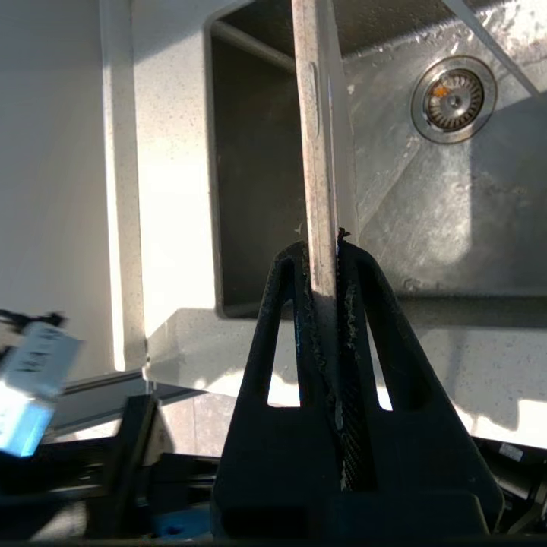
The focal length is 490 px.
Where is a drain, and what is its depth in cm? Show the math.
Pixel: (453, 101)
Opposite edges: (453, 58), (453, 142)
Apparent size = 142 - 58 = 84 px
Physical size ~ 11.3 cm
Depth = focal length * physical size / apparent size = 490 * 11.3 / 84 = 65.9 cm
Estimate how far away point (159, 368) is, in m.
0.745
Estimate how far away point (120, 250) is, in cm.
74.0
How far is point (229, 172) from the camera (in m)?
0.687
